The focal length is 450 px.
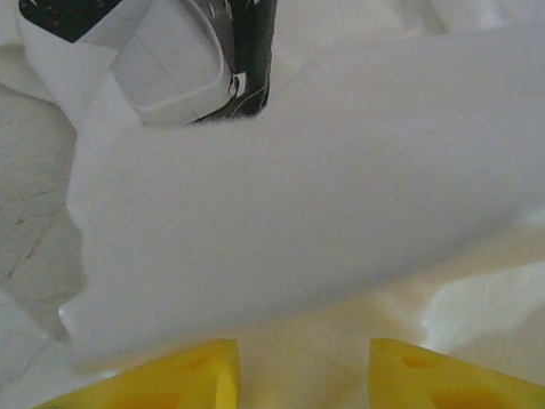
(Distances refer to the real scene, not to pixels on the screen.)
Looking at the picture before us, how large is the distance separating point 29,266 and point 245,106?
0.304 ft

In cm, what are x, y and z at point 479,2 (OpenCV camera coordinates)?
(10.2, -10.0, 21.2)

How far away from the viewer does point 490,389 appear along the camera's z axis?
6.8cm

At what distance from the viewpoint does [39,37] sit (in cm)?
14.4

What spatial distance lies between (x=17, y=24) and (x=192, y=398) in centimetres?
13.2

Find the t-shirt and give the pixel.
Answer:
[399, 169]

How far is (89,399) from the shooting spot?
6.9cm

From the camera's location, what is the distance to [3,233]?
0.512ft

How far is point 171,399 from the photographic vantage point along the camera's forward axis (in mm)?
72

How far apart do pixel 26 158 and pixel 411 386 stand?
0.483 feet

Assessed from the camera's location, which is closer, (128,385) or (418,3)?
(128,385)

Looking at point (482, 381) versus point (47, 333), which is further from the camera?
point (47, 333)

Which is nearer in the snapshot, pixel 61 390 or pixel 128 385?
pixel 128 385

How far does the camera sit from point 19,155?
6.25 inches

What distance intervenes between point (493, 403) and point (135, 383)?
56mm

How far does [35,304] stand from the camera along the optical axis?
6.31 inches

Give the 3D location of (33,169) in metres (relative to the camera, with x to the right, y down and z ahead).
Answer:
(-0.083, -0.012, 0.161)

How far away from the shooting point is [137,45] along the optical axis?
134mm
